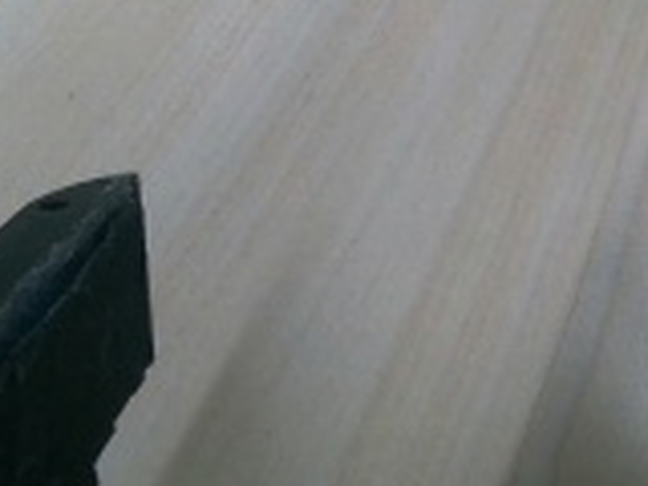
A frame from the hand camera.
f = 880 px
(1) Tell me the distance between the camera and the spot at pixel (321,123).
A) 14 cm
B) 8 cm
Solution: A
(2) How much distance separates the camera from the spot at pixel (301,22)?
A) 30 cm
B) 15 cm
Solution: B
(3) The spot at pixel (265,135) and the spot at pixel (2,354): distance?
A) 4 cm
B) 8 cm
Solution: B
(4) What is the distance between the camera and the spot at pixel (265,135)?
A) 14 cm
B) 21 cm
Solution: A
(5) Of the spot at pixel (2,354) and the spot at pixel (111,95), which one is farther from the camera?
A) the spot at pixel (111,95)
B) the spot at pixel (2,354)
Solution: A
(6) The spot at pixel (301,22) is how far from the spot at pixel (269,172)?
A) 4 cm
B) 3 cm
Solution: B
